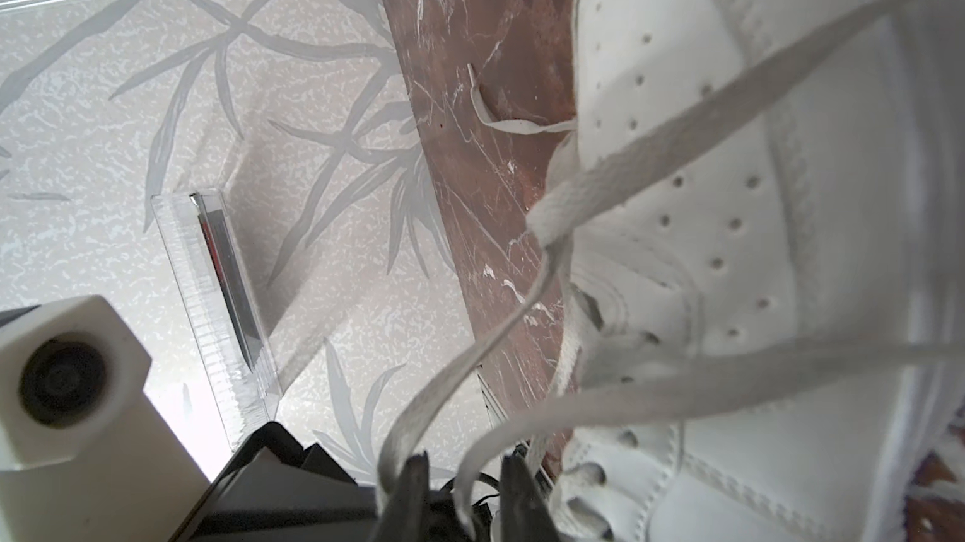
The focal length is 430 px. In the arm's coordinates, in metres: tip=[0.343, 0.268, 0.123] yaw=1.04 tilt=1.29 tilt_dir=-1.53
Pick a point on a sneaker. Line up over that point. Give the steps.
Sneaker: pixel (800, 239)
Where the gripper would land: (585, 419)
Offset right in the image ≈ -0.009 m (measured in the arm's xy plane; from this camera angle, the point appears right of the landing spot)
Offset up in the image ≈ 0.046 m
Image right, in the arm's axes = (cos(yaw), sin(yaw)) = (cos(1.04), sin(1.04)) = (0.506, 0.862)
Image up, in the arm's axes = (-sin(yaw), cos(yaw)) = (-0.862, 0.506)
Move = offset right · image right + offset up · image up = -0.009 · (0.506, 0.862) + 0.046 · (-0.862, 0.506) = (-0.044, 0.016) m
New position = tip + move = (0.343, 0.268) + (-0.044, 0.016) = (0.299, 0.284) m
Length of the move = √((-0.044)² + 0.016²) = 0.047 m
Lined up before moving (within 0.02 m)? 0.047 ≥ 0.02, so no
